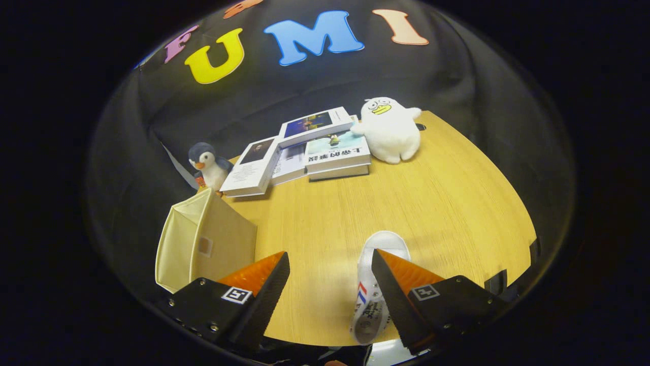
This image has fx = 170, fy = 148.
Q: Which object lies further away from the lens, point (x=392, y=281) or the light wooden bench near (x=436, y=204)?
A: the light wooden bench near (x=436, y=204)
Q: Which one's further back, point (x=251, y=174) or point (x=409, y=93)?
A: point (x=409, y=93)
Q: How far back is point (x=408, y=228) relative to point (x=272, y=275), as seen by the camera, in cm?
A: 19.7 centimeters
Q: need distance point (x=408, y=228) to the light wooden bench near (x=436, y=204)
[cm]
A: 9.6 centimeters
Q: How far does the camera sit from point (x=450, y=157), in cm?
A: 38.3 centimeters
